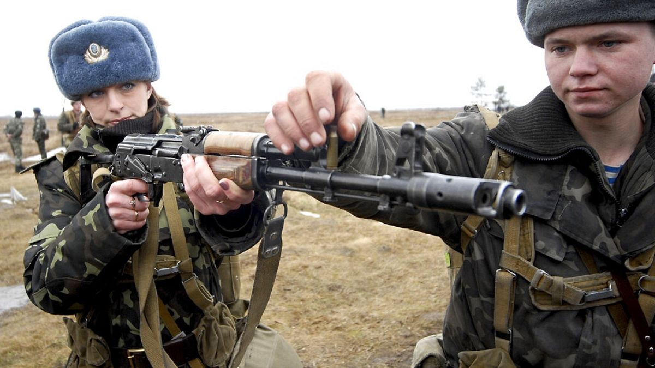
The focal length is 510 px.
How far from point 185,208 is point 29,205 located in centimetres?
1219

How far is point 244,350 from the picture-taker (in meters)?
2.69

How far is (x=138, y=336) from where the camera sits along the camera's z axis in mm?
2785

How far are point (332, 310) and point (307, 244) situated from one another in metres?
2.66

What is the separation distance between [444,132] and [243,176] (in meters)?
0.93

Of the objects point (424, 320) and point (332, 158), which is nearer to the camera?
point (332, 158)

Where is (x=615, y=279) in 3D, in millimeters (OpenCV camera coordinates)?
(1128, 376, 2010)

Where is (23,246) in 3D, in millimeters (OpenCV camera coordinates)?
(-5502, 1127, 9289)

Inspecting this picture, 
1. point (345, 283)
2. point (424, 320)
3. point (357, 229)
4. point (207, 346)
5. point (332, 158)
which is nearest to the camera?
point (332, 158)

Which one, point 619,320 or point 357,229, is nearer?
point 619,320

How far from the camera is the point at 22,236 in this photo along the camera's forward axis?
9891 millimetres

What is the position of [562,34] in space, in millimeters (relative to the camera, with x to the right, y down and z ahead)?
(940, -600, 2051)

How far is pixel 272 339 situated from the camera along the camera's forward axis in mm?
3141

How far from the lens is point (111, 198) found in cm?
246

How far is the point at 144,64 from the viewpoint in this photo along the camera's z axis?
3041 mm

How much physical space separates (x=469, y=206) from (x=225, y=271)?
211cm

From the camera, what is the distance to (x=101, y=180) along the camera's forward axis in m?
2.82

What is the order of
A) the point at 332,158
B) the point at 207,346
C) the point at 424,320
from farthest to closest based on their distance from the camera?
the point at 424,320 > the point at 207,346 > the point at 332,158

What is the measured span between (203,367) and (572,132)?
7.48 feet

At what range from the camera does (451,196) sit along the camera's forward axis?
55.7 inches

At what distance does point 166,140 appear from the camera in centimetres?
250

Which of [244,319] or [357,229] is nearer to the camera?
[244,319]

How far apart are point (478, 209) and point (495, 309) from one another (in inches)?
34.1
